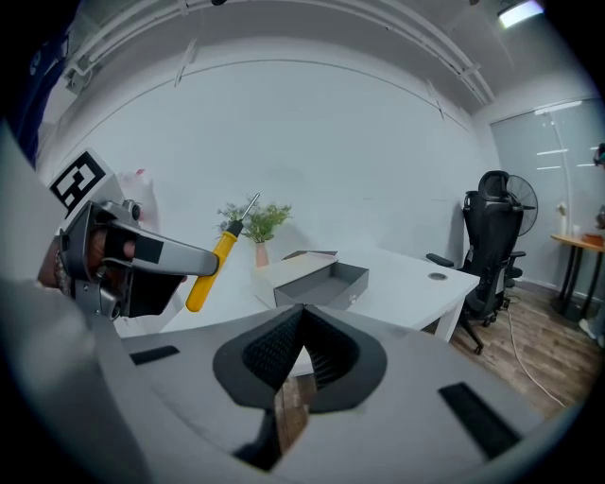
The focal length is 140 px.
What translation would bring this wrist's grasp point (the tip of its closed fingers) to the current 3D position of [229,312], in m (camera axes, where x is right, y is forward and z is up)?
(-0.186, 0.211, -0.136)

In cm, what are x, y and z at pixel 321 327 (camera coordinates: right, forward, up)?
(1.1, 8.2, -5.7)

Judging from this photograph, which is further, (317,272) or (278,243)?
(278,243)

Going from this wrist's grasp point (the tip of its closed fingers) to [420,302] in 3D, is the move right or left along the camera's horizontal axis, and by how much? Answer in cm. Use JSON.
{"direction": "right", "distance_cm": 28.2}

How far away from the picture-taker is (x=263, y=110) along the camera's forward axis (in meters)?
0.66

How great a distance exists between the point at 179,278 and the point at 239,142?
0.81 meters

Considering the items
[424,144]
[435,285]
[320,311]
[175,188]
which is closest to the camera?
[320,311]

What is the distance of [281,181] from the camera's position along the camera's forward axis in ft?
2.38

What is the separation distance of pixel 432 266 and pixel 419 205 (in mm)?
701

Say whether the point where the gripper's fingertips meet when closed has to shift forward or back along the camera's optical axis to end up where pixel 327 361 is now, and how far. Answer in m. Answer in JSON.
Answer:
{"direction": "back", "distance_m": 0.032}

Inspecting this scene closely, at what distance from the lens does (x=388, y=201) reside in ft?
2.81

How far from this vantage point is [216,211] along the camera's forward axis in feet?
2.22

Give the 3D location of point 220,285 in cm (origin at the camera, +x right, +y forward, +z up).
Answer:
(-32.4, 49.2, -18.0)

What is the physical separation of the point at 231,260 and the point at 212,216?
25.2 centimetres

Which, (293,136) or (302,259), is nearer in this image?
(302,259)

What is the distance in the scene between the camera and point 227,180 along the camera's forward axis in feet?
2.20

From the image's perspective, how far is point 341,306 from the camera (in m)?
0.28

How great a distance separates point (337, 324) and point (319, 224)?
2.376ft

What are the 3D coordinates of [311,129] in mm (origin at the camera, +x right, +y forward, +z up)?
(40, 723, 637)

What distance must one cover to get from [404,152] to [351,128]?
1.522 ft

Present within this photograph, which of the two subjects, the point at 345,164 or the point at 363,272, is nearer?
the point at 363,272

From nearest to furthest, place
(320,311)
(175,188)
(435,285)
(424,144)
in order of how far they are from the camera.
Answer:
(320,311) < (435,285) < (175,188) < (424,144)

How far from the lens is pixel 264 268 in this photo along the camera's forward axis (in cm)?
40.8

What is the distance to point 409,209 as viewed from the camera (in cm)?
90.0

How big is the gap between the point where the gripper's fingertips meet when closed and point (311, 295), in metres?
0.29

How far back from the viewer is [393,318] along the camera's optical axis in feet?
0.81

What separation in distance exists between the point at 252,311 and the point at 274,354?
0.984 feet
